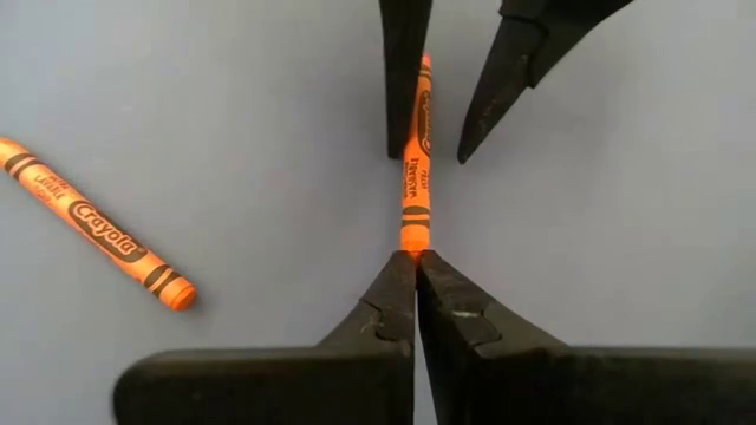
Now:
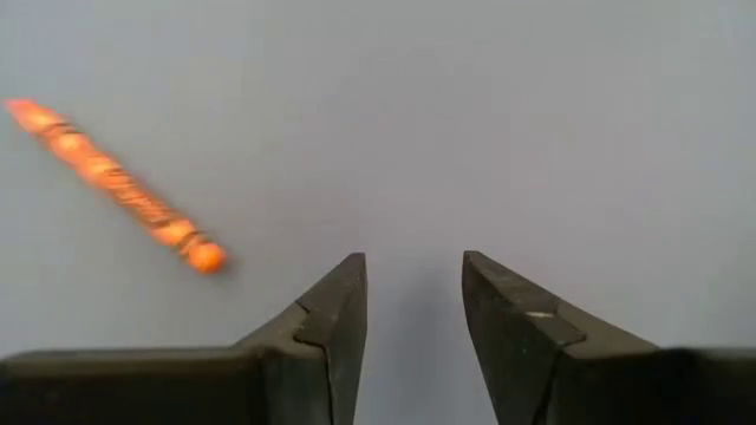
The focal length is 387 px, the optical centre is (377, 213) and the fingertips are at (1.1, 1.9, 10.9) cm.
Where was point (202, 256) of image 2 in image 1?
[173, 292]
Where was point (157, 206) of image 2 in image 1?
[127, 239]
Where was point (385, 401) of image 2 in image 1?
out of view
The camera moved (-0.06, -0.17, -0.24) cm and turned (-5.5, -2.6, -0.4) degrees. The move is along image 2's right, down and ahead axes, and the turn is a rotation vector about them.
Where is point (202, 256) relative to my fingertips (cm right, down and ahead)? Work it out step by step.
Same point in image 1: (173, 292)
Lens distortion: small
Without the rotation = (173, 292) rotated by (5.5, 2.6, 0.4) degrees = (197, 251)
Disparity in x = 197 - 202 = -5 px, too small to triangulate
Depth by eye ≈ 11.7 cm
Right of the camera = (x - centre x) · depth / focal length = (202 - 377) · 11.7 / 387 = -5.3 cm
Down from the camera = (y - centre y) · depth / focal length = (256 - 213) · 11.7 / 387 = 1.3 cm
Offset = (right, down, depth) - fingertips = (-5.3, 1.3, 11.7) - (1.1, 1.9, 10.9) = (-6.4, -0.6, 0.8) cm
Between the fingers? no
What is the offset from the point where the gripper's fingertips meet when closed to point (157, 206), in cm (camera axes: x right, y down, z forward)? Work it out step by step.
Same point in image 1: (127, 239)
Lens distortion: small
Without the rotation = (127, 239) rotated by (5.5, 2.6, 0.4) degrees = (152, 200)
Disparity in y = 200 - 206 = -6 px, too small to triangulate
Depth by eye ≈ 12.1 cm
Right of the camera = (x - centre x) · depth / focal length = (157 - 377) · 12.1 / 387 = -6.9 cm
Down from the camera = (y - centre y) · depth / focal length = (206 - 213) · 12.1 / 387 = -0.2 cm
Offset = (right, down, depth) - fingertips = (-6.9, -0.2, 12.1) - (1.1, 1.9, 10.9) = (-8.0, -2.1, 1.2) cm
Between the fingers? no
